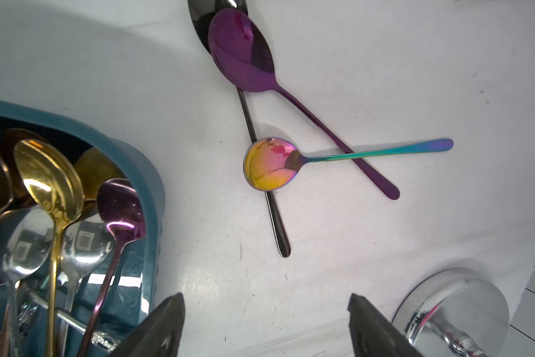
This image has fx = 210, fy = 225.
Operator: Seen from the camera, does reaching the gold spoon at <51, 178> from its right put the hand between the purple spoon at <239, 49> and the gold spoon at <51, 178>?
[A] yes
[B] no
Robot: A
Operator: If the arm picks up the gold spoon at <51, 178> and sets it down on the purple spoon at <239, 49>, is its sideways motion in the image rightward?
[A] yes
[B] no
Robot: A
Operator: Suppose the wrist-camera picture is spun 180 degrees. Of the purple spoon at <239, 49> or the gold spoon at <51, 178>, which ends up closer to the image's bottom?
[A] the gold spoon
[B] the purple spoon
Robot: B
